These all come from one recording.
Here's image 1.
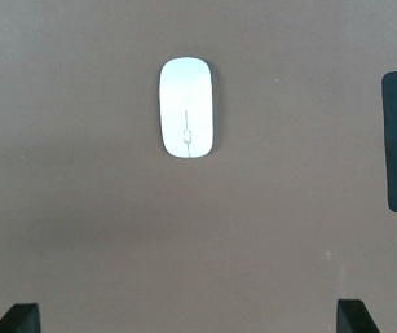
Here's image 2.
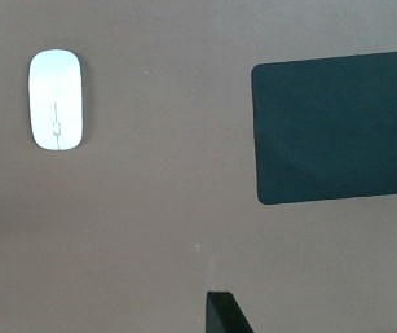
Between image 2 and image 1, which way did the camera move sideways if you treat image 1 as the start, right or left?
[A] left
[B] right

B

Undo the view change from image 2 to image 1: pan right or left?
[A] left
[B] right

B

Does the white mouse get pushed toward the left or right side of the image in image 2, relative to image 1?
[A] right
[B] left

B

